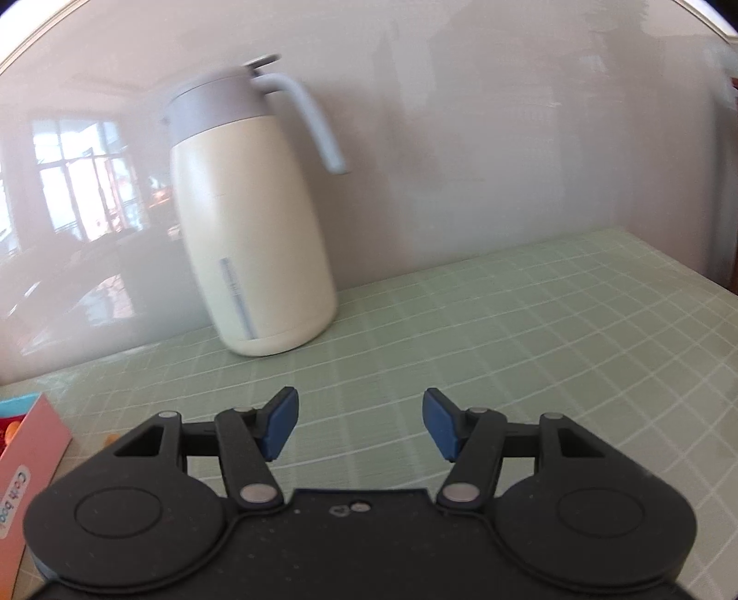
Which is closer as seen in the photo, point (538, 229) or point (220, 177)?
point (220, 177)

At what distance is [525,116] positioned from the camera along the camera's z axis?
1.206ft

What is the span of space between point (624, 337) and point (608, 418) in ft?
0.316

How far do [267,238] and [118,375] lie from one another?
0.868 ft

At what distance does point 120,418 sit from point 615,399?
419mm

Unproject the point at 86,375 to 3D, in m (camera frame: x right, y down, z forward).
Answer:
(-0.375, 0.084, 0.355)

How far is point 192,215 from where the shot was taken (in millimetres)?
268

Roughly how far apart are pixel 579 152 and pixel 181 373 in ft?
1.958

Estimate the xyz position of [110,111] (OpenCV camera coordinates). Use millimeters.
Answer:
(-323, -262, 296)

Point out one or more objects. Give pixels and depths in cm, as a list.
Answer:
- bare cloth (507, 346): 25.9 cm
- jug (251, 231): 26.8 cm

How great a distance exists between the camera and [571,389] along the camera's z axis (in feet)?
0.658

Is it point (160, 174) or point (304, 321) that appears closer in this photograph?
point (304, 321)

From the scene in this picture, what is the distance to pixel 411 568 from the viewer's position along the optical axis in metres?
0.040

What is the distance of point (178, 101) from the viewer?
226 millimetres

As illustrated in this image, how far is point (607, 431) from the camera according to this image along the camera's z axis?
16.1cm

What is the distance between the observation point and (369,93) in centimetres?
34.2

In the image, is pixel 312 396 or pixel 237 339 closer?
pixel 312 396

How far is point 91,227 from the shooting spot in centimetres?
35.7
